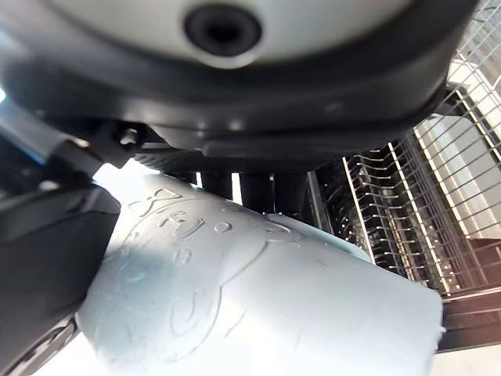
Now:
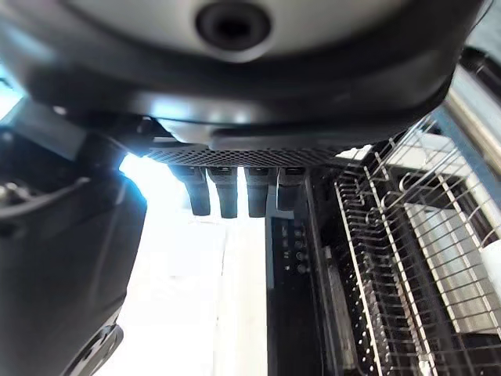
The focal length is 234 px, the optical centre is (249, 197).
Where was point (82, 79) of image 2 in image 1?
on the gripper
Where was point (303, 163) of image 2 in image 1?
on the gripper
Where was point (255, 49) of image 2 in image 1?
moved
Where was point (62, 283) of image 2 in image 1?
on the gripper
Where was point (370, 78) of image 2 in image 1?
on the gripper
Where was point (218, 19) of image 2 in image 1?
on the gripper
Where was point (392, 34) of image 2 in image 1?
on the gripper
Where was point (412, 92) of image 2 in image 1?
on the gripper
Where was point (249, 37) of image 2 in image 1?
on the gripper
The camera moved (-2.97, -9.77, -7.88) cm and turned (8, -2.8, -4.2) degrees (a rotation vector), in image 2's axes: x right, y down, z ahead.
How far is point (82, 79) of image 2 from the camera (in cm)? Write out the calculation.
Match in image 1: it moves with the camera, so can't triangulate
Depth ≈ 4.7 cm
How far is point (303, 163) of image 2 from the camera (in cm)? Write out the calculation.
Match in image 1: it moves with the camera, so can't triangulate
Depth ≈ 8.9 cm
